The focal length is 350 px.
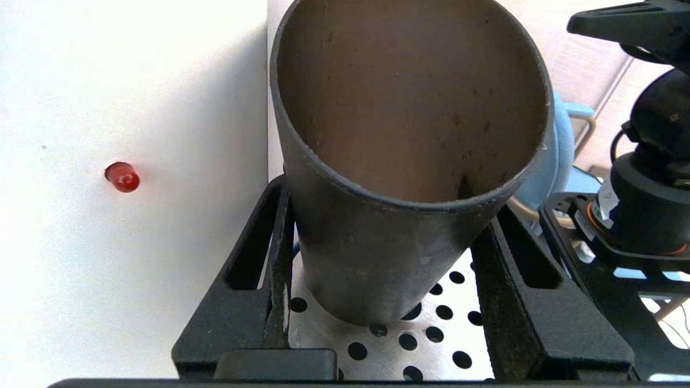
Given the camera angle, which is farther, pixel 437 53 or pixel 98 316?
pixel 437 53

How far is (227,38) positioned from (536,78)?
0.094m

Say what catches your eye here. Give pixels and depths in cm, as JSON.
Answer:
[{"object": "cup", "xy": [377, 253], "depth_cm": 11.1}]

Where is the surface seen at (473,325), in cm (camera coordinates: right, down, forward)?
(6.5, 6.5, 17.8)

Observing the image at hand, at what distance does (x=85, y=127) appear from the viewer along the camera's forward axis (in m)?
0.083

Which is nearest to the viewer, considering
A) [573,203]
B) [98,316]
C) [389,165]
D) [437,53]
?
[98,316]

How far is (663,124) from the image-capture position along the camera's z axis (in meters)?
0.293

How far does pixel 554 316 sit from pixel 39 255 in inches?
5.56

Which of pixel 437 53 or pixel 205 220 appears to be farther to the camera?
pixel 437 53

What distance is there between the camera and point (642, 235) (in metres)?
0.328

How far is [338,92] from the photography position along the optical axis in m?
0.157

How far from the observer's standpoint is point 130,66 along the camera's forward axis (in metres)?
0.081

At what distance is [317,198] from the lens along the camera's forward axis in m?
0.099

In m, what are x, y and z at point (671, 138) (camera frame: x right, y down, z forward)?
(0.271, -0.050, 0.290)

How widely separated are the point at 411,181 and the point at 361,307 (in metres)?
0.070

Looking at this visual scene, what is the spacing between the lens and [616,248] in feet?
1.118

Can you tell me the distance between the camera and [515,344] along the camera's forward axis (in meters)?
0.099

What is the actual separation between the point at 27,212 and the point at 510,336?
0.134m
